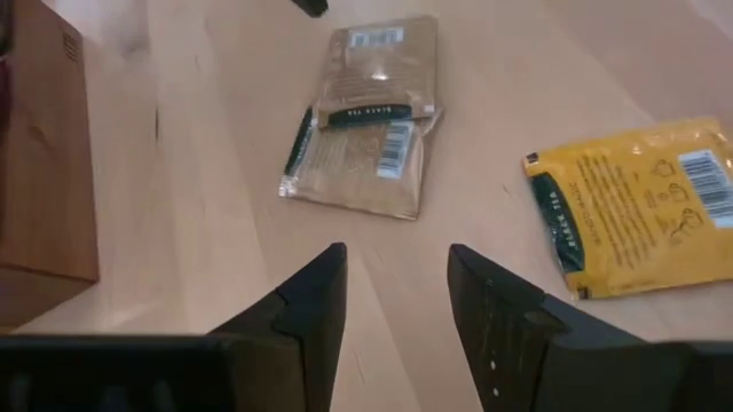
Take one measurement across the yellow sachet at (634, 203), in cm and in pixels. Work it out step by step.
True size: about 6.5 cm
Edges: (624, 132), (648, 290)
Size in pixels = sqrt((648 - 624)^2 + (290 - 132)^2) = 160 px
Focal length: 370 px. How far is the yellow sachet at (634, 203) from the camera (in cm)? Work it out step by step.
Depth = focal length * true size / size in pixels = 370 * 6.5 / 160 = 15.0 cm
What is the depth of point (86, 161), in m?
0.246
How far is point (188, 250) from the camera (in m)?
0.202
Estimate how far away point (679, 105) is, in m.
0.157
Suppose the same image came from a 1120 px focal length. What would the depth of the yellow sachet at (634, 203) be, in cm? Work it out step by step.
Depth = focal length * true size / size in pixels = 1120 * 6.5 / 160 = 45.5 cm
